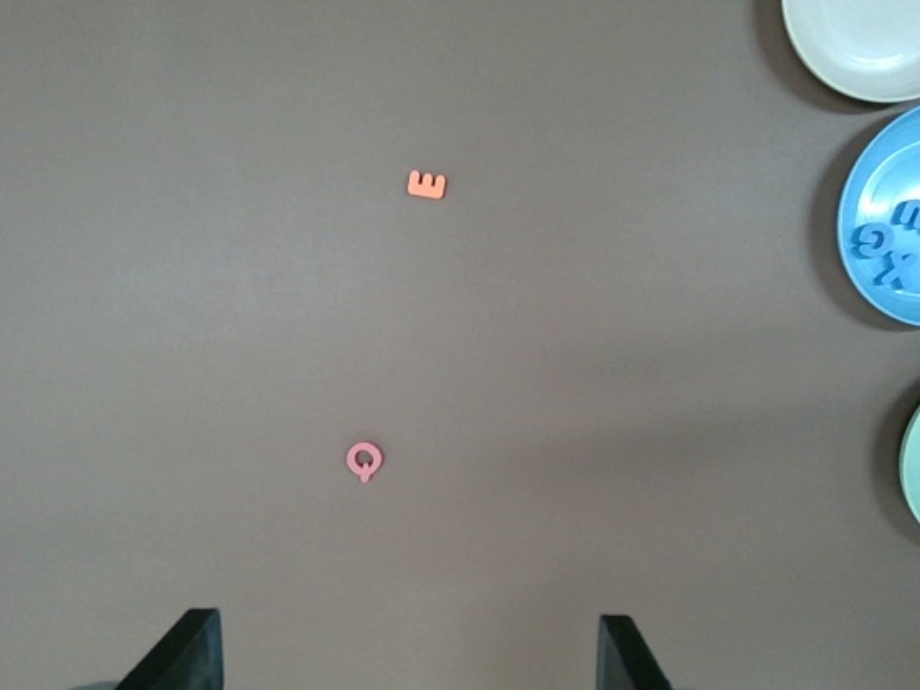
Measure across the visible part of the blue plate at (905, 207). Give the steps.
Actual span ≈ 17.9 cm
Edges: (905, 114), (905, 321)
Span in the image = 321 - 114 = 207 px
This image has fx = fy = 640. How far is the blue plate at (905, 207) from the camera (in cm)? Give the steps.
Distance from the camera = focal length * actual span / span in the image = 640 * 17.9 / 207 = 55.3 cm
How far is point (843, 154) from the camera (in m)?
0.576
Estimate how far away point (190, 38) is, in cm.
56.2
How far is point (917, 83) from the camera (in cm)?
55.1
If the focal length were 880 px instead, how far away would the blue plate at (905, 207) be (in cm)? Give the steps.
Distance from the camera = focal length * actual span / span in the image = 880 * 17.9 / 207 = 76.1 cm
